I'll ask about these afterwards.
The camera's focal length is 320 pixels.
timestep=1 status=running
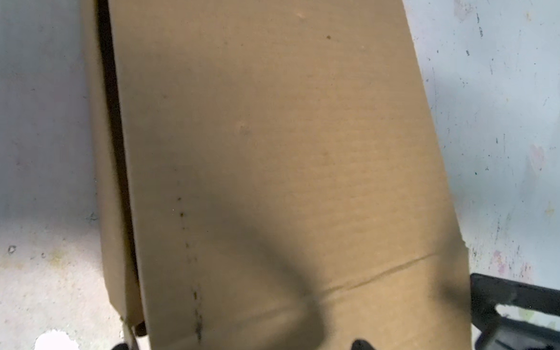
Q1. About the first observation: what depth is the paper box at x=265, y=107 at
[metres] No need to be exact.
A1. about 0.11 metres

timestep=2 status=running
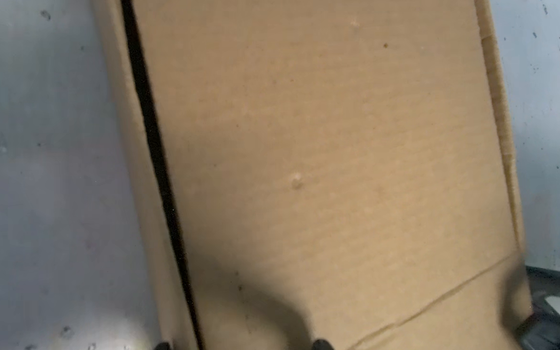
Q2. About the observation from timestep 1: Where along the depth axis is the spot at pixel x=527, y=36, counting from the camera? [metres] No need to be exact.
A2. about 0.40 metres

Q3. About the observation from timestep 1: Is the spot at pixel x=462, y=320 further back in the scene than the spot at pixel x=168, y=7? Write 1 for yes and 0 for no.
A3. 1

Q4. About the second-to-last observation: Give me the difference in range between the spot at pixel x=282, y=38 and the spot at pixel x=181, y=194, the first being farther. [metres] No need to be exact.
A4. about 0.03 metres

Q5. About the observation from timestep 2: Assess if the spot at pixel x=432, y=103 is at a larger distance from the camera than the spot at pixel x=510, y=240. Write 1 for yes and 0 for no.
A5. 0

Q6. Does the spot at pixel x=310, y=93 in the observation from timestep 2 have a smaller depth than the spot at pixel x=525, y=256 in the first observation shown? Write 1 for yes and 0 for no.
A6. 1

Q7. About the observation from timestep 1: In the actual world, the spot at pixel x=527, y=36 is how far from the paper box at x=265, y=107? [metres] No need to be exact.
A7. about 0.42 metres

